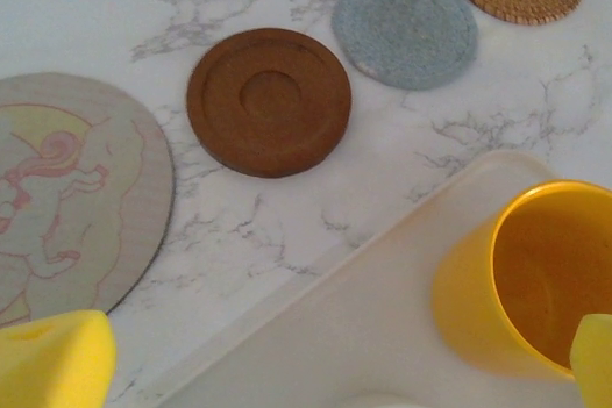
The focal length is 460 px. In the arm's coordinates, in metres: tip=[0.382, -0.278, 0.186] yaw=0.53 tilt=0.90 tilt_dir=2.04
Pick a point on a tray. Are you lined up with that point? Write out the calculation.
Tray: pixel (358, 336)
Where the gripper would land if lowered straight down: (317, 363)
Gap right in the image: about 0.023 m
Gap up in the image: about 0.016 m
Image right, in the arm's axes = (cos(yaw), sin(yaw)) = (cos(0.53), sin(0.53)) = (0.863, 0.506)
Image up, in the arm's axes = (-sin(yaw), cos(yaw)) = (-0.506, 0.863)
Move = gap right * image right + gap up * image up = 0.023 * (0.863, 0.506) + 0.016 * (-0.506, 0.863) = (0.012, 0.025) m
Target = tip + move = (0.382, -0.278) + (0.012, 0.025) = (0.394, -0.253) m
Length of the move = sqrt(0.012^2 + 0.025^2) = 0.028 m
Lined up (within 0.02 m)? 0.028 >= 0.02, so no
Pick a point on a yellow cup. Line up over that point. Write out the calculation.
Yellow cup: pixel (568, 252)
Where the gripper would land if lowered straight down: (317, 363)
Gap right in the image: about 0.128 m
Gap up in the image: about 0.056 m
Image right, in the arm's axes = (cos(yaw), sin(yaw)) = (cos(0.53), sin(0.53)) = (0.863, 0.506)
Image up, in the arm's axes = (-sin(yaw), cos(yaw)) = (-0.506, 0.863)
Move = gap right * image right + gap up * image up = 0.128 * (0.863, 0.506) + 0.056 * (-0.506, 0.863) = (0.082, 0.113) m
Target = tip + move = (0.382, -0.278) + (0.082, 0.113) = (0.464, -0.165) m
Length of the move = sqrt(0.082^2 + 0.113^2) = 0.140 m
Lined up before the move (within 0.02 m)? 0.140 >= 0.02, so no
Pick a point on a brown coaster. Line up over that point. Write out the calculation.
Brown coaster: pixel (268, 92)
Where the gripper would land if lowered straight down: (317, 363)
Gap right in the image: about -0.039 m
Gap up in the image: about 0.170 m
Image right, in the arm's axes = (cos(yaw), sin(yaw)) = (cos(0.53), sin(0.53)) = (0.863, 0.506)
Image up, in the arm's axes = (-sin(yaw), cos(yaw)) = (-0.506, 0.863)
Move = gap right * image right + gap up * image up = -0.039 * (0.863, 0.506) + 0.170 * (-0.506, 0.863) = (-0.120, 0.127) m
Target = tip + move = (0.382, -0.278) + (-0.120, 0.127) = (0.262, -0.151) m
Length of the move = sqrt((-0.120)^2 + 0.127^2) = 0.175 m
Lined up before the move (within 0.02 m)? 0.175 >= 0.02, so no
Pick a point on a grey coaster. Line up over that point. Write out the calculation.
Grey coaster: pixel (405, 29)
Where the gripper would land if lowered straight down: (317, 363)
Gap right in the image: about 0.056 m
Gap up in the image: about 0.232 m
Image right, in the arm's axes = (cos(yaw), sin(yaw)) = (cos(0.53), sin(0.53)) = (0.863, 0.506)
Image up, in the arm's axes = (-sin(yaw), cos(yaw)) = (-0.506, 0.863)
Move = gap right * image right + gap up * image up = 0.056 * (0.863, 0.506) + 0.232 * (-0.506, 0.863) = (-0.069, 0.229) m
Target = tip + move = (0.382, -0.278) + (-0.069, 0.229) = (0.313, -0.049) m
Length of the move = sqrt((-0.069)^2 + 0.229^2) = 0.239 m
Lined up before the move (within 0.02 m)? 0.239 >= 0.02, so no
